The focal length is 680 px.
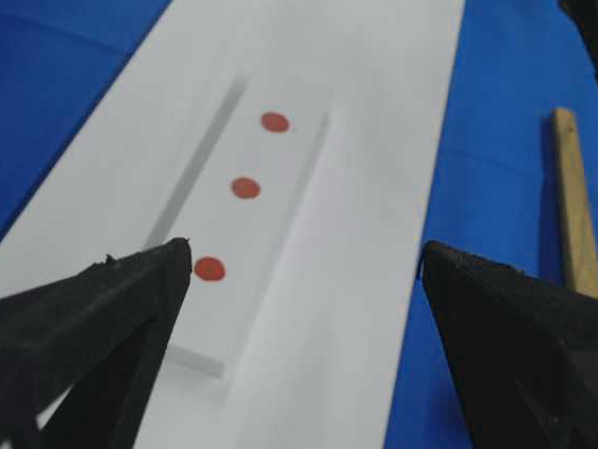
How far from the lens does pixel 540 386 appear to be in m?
0.10

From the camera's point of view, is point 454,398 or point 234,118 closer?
point 454,398

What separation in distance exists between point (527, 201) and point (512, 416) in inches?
14.22

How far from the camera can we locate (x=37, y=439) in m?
0.09

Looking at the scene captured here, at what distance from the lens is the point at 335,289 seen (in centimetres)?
38.5

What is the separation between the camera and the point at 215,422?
0.33 meters

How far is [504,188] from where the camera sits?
468mm

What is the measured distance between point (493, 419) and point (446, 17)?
0.50m

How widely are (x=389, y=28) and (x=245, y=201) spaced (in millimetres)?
238

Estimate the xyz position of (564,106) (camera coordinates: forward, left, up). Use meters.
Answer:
(0.537, -0.211, 0.093)

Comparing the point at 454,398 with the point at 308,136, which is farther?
the point at 308,136

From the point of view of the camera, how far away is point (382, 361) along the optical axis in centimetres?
36.2

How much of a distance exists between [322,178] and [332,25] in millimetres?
162

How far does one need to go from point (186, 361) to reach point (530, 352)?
25.4cm

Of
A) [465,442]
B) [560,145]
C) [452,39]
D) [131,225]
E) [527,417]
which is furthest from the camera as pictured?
[452,39]

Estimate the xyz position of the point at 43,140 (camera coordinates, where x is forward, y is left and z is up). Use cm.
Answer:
(41.5, 15.6, 5.1)

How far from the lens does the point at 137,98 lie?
1.463 feet

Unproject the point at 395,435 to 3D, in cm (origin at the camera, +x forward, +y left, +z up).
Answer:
(34.1, -4.9, -10.7)

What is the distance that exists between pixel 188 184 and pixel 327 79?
145mm

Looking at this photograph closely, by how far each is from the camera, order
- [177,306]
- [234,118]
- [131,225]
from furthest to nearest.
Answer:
[234,118]
[131,225]
[177,306]

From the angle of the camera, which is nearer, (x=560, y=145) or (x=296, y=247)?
(x=296, y=247)

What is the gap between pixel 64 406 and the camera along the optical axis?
0.13 metres

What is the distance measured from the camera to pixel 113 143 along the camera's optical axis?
0.42m
